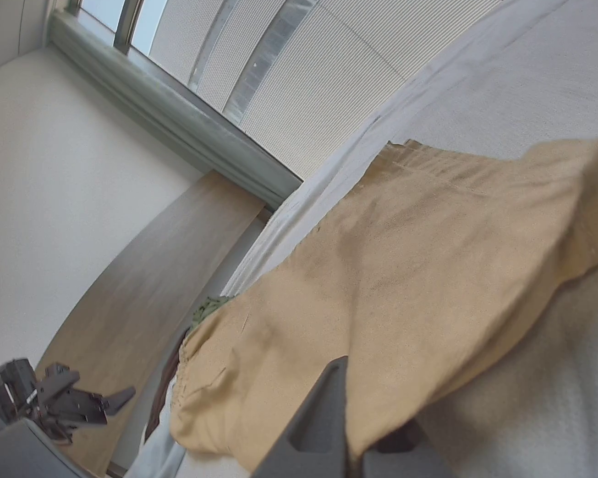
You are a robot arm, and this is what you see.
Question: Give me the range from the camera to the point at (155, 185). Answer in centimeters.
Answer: 123.7 cm

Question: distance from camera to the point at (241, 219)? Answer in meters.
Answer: 1.325 m

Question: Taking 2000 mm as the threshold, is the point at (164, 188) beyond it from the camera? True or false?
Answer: false

